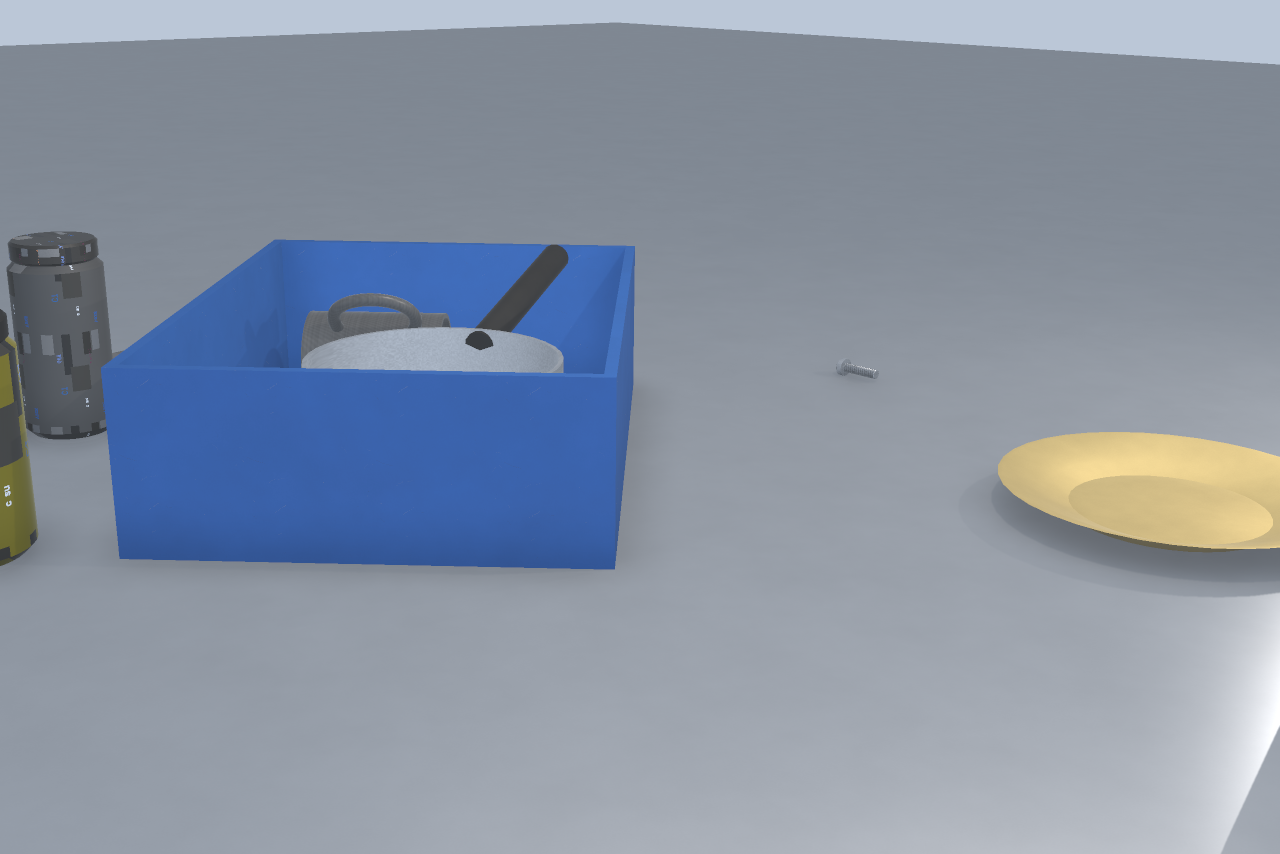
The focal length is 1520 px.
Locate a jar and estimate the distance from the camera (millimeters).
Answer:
(60, 331), 1105 millimeters

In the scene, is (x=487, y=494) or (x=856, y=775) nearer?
(x=856, y=775)

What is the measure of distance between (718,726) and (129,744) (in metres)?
0.277

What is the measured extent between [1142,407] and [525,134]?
190.1cm

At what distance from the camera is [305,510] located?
0.906 m

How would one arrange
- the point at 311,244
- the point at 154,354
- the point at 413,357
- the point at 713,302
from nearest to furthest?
the point at 154,354 < the point at 413,357 < the point at 311,244 < the point at 713,302

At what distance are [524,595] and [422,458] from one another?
10.2 cm

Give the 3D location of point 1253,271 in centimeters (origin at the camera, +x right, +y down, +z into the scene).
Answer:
(72.2, -18.3, 178.7)

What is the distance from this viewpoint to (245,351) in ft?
3.792

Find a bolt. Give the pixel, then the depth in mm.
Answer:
(854, 369), 1318 mm

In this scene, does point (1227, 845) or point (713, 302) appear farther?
point (713, 302)

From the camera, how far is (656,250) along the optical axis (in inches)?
73.25

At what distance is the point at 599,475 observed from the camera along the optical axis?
895 millimetres

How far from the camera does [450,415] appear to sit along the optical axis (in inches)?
34.88

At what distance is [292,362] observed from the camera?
128.7 cm

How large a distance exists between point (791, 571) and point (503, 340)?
0.282m

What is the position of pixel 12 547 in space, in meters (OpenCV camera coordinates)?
(-0.374, 0.072, 0.904)

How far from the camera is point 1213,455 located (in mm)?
1086

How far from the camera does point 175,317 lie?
3.283 feet
